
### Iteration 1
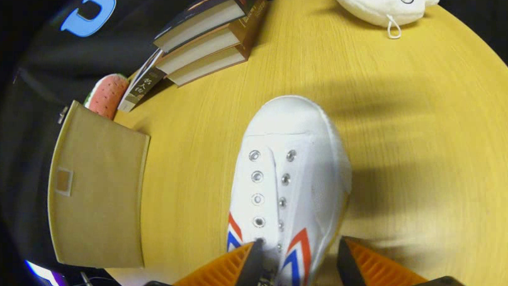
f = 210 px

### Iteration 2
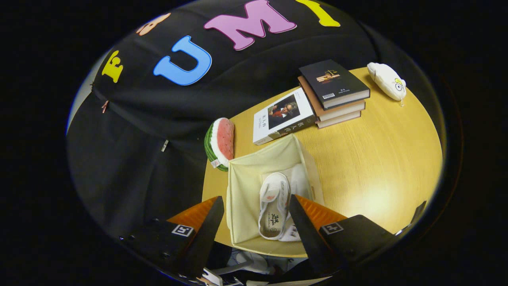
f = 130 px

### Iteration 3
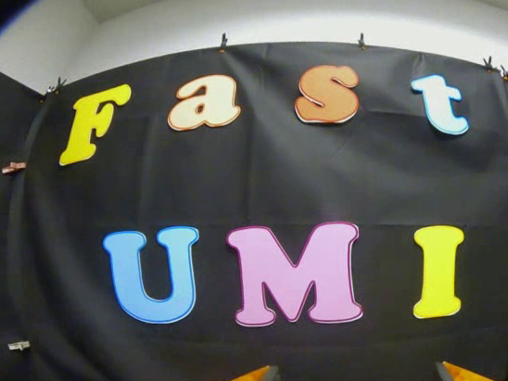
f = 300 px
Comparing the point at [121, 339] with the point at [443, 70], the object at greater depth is the point at [443, 70].
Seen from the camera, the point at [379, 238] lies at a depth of 79.6 cm.
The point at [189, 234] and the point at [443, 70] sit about 116.1 cm from each other.
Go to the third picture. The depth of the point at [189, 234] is 87.3 cm.
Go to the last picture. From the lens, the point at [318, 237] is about 81.9 cm away.
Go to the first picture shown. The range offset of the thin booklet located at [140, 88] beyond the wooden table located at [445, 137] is 28.2 cm.
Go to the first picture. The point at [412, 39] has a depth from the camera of 17.7 cm.
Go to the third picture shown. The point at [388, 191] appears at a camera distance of 83.1 cm.
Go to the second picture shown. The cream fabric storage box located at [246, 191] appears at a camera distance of 34.7 cm.
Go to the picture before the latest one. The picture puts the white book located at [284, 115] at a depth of 45.1 cm.
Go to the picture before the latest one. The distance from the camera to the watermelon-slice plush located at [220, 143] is 55.1 cm.
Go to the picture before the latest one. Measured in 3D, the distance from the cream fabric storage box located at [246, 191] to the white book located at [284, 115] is 31.9 cm.
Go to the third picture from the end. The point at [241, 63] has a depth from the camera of 31.9 cm.
